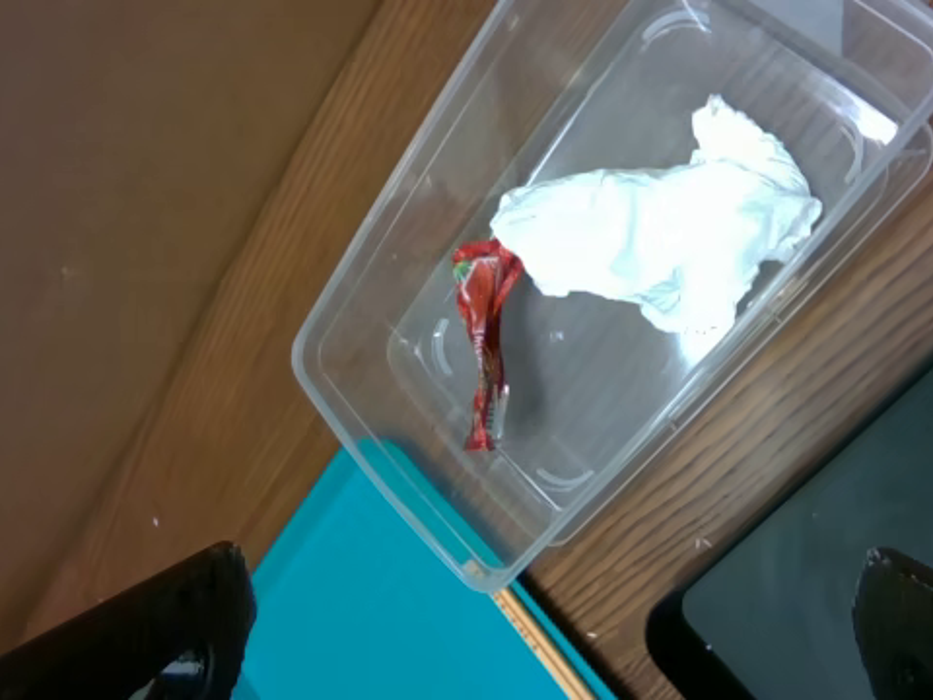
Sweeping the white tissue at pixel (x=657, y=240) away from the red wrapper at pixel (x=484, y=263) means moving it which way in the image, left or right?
right
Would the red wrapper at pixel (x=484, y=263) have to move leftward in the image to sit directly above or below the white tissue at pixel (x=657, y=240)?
no
